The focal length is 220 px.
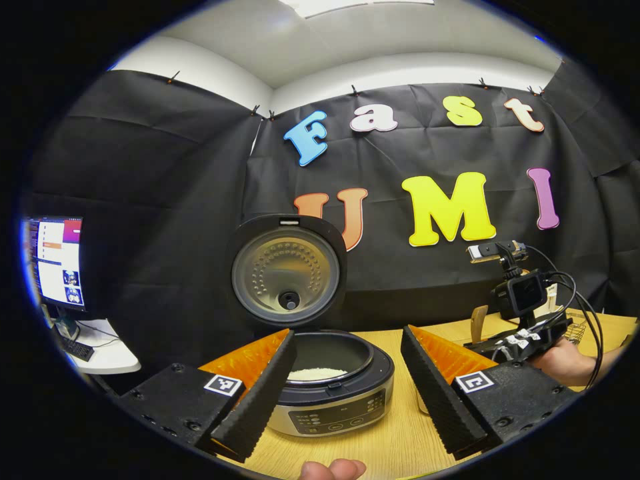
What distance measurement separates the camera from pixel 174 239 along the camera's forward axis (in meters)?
0.72

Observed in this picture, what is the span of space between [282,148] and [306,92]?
0.91 metres

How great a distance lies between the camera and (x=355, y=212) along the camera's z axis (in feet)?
2.68

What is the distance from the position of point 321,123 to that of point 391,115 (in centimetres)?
35.9

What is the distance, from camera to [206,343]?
719 millimetres

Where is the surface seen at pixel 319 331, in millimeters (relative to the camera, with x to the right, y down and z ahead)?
(-6, 212, 398)

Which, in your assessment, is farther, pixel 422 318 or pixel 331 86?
pixel 331 86

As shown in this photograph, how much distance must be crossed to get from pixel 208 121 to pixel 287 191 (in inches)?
24.69

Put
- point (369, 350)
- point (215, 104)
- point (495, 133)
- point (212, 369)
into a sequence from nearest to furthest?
point (212, 369)
point (369, 350)
point (495, 133)
point (215, 104)

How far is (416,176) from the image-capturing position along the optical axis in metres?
0.72

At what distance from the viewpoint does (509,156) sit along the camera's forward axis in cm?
52.9

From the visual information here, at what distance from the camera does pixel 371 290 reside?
735 millimetres

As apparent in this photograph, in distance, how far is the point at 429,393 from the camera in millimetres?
68

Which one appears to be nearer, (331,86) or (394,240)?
(394,240)

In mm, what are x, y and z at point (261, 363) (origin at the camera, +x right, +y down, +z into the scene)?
(-36, 77, 96)

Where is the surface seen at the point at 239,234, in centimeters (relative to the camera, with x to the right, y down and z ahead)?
(-12.8, -1.0, 31.6)

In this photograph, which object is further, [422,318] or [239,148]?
[239,148]

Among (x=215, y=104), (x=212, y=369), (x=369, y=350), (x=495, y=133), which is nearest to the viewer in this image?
(x=212, y=369)

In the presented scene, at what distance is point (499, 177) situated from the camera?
558 millimetres

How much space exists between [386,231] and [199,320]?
876 mm

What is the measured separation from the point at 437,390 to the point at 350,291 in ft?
2.35

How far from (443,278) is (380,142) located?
0.69 meters

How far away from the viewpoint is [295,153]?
986 mm
